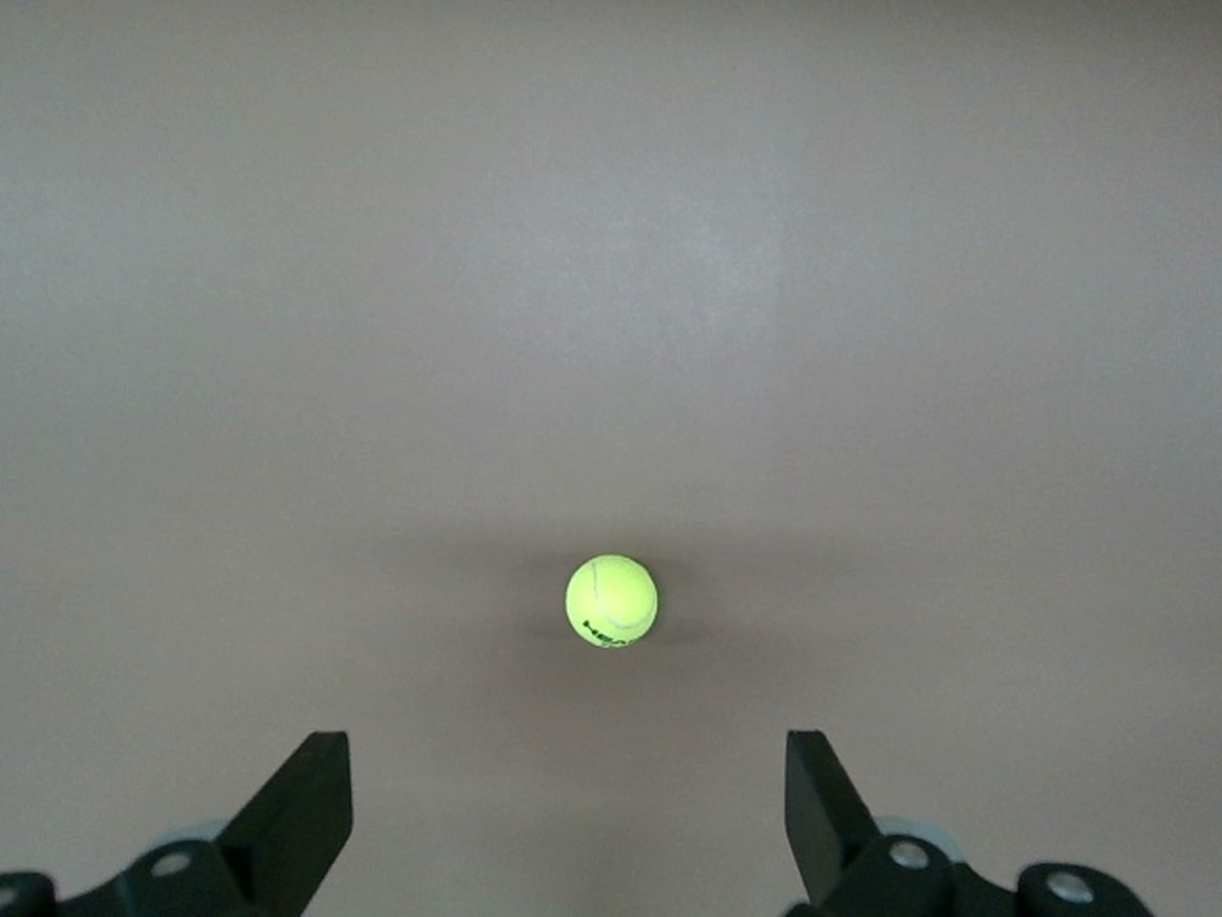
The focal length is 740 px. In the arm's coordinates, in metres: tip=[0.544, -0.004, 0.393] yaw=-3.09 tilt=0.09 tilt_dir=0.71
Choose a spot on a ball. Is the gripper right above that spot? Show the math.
Ball: pixel (613, 600)
Going straight down, the gripper lands at: (641, 473)
Gap right in the picture ~ -0.017 m
Gap up in the picture ~ -0.076 m
Picture right, in the arm's axes = (cos(yaw), sin(yaw)) = (cos(-3.09), sin(-3.09)) = (-0.999, -0.052)
Picture up, in the arm's axes = (-sin(yaw), cos(yaw)) = (0.052, -0.999)
Move = gap right * picture right + gap up * picture up = -0.017 * (-0.999, -0.052) + (-0.076) * (0.052, -0.999) = (0.013, 0.077) m
Goal = tip + move = (0.544, -0.004) + (0.013, 0.077) = (0.557, 0.073) m
Length of the move = sqrt(0.013**2 + 0.077**2) = 0.078 m
Lined up (within 0.02 m)? 0.078 >= 0.02, so no
